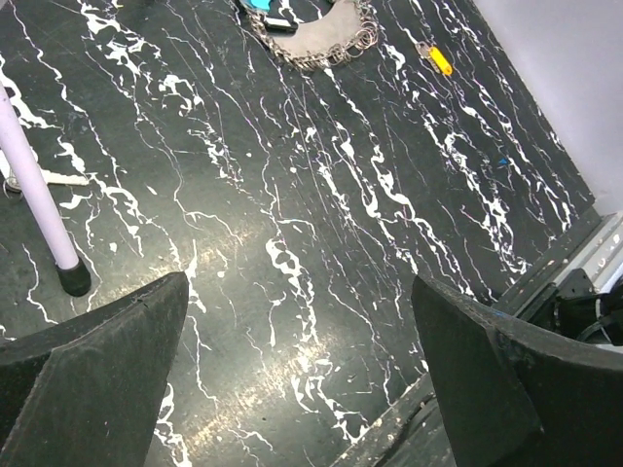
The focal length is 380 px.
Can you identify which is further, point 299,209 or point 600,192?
point 600,192

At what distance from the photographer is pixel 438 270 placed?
0.450m

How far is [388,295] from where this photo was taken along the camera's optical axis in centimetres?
41.0

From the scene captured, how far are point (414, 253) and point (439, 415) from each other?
0.576 feet

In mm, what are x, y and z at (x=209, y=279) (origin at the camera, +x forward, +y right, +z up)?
(335, -83, -38)

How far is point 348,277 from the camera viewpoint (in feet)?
1.296

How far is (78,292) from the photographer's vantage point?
0.283 meters

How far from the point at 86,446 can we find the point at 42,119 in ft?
1.056

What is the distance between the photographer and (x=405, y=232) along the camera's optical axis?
44.4cm

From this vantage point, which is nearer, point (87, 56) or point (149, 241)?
point (149, 241)

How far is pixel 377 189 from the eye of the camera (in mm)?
445

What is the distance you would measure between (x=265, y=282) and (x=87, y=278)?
0.479ft

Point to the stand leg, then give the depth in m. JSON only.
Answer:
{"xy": [40, 195], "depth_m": 0.228}

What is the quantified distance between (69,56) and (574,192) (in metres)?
0.724

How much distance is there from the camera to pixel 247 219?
366mm

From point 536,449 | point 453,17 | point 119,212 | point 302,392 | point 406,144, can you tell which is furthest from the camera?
point 453,17

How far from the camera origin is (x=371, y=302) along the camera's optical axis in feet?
1.308

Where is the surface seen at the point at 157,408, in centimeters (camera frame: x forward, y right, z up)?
(12.0, -4.7, -5.5)
